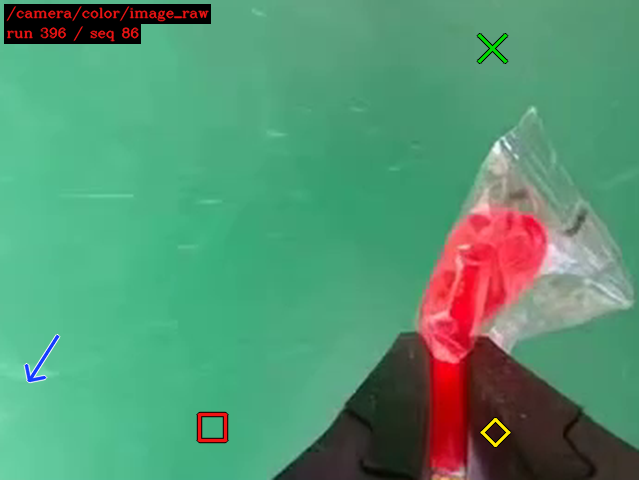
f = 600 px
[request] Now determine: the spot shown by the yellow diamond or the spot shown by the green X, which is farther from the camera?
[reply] The spot shown by the green X.
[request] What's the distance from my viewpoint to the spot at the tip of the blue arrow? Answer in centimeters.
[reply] 17.1 cm.
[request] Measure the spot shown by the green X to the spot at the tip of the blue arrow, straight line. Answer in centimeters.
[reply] 15.3 cm.
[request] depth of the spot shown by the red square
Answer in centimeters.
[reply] 17.5 cm.
